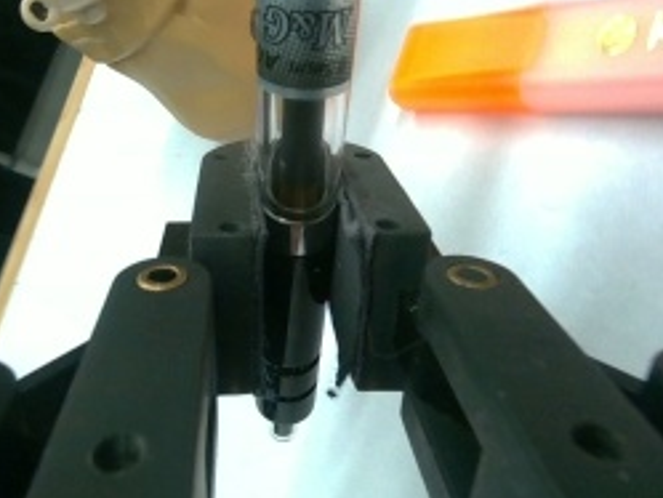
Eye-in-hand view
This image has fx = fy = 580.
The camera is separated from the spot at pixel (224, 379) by 0.09 m.
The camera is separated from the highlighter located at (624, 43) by 0.12 m.
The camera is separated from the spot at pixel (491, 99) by 0.14 m.
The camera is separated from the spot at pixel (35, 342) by 0.30 m.
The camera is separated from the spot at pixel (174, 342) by 0.06 m.
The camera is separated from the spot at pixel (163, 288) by 0.07 m.
